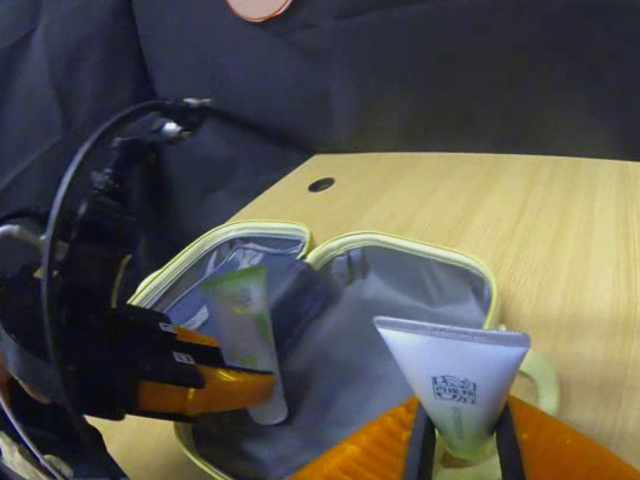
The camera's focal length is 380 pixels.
is point [459, 37] behind point [619, 473] depth-wise
Answer yes or no. yes
Relative to the camera, is point [395, 144] farther off than point [531, 81]? Answer yes or no. yes
What's the camera's distance to point [440, 57]? About 48.1 cm.
Say the depth of point [428, 211]. Roughly 51.0 cm.
Point [296, 269]: more than 80 cm from the lens or not? Answer yes or no. no
Estimate the true distance between point [395, 144] and point [296, 269]. Around 41.3 cm.
